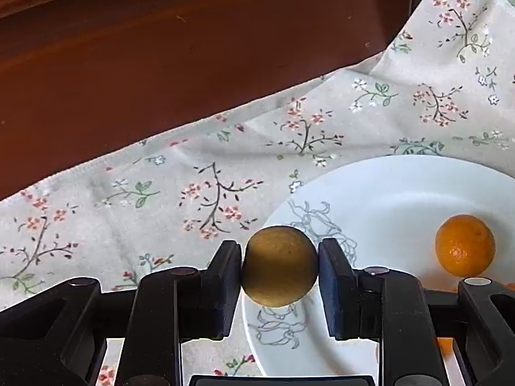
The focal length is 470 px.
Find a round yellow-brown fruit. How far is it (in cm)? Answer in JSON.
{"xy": [280, 265], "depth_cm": 14.3}
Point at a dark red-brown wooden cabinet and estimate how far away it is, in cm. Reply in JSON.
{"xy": [134, 33], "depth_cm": 27.7}
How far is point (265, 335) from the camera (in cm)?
20.6
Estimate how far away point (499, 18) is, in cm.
33.6
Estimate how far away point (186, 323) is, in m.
0.10
